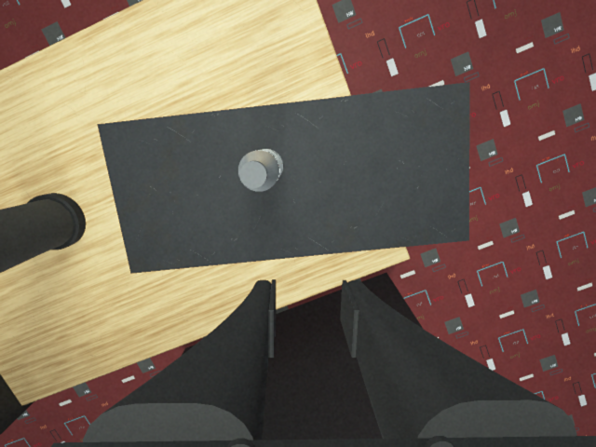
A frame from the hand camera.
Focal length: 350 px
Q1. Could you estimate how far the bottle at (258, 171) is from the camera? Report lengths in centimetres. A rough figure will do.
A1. ~39 cm

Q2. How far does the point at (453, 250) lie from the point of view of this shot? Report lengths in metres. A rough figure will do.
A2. ~1.21 m

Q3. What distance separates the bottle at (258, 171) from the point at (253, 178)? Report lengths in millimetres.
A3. ~9 mm

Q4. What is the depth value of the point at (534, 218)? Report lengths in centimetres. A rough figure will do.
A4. ~118 cm

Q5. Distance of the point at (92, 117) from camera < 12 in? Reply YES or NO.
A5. NO

